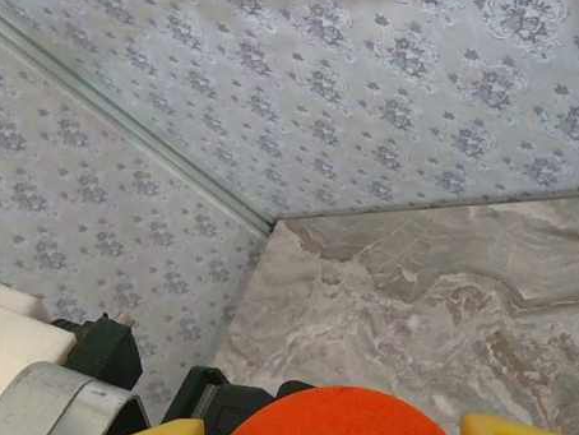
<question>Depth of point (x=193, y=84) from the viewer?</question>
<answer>68.3 centimetres.</answer>
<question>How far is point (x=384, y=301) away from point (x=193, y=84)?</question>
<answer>38.2 centimetres.</answer>
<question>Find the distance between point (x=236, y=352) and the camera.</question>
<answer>79.6 centimetres.</answer>
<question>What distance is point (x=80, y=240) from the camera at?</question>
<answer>77.4 centimetres.</answer>
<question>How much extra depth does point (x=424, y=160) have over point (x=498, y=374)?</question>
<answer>13.2 centimetres.</answer>
